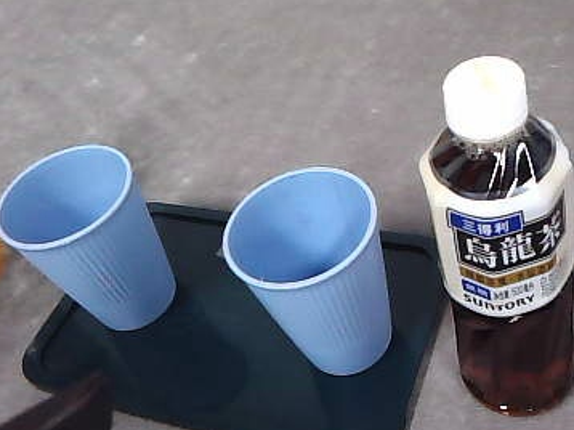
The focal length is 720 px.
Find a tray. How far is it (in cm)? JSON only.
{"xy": [234, 400], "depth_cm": 43.4}
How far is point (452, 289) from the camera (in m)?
0.33
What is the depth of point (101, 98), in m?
0.68
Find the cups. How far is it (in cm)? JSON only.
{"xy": [87, 233], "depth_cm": 40.6}
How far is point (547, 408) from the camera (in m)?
0.39
